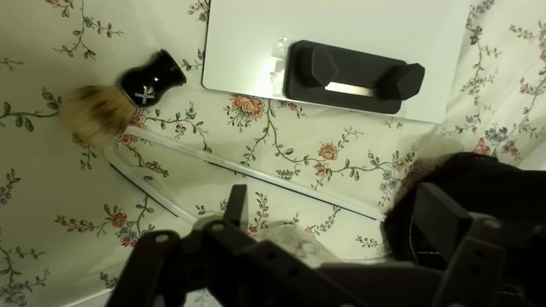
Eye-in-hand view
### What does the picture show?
A robot gripper is over a floral cloth with a brush, a white board with a black fitting, a thin pale rod and a dark cloth-like item.

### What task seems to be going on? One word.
Manipulation

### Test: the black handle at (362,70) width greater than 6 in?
No

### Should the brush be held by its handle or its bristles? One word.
Handle

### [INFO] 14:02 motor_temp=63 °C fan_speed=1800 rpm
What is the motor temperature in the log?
The motor temperature is 63 °C.

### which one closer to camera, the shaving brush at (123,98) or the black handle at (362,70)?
The shaving brush

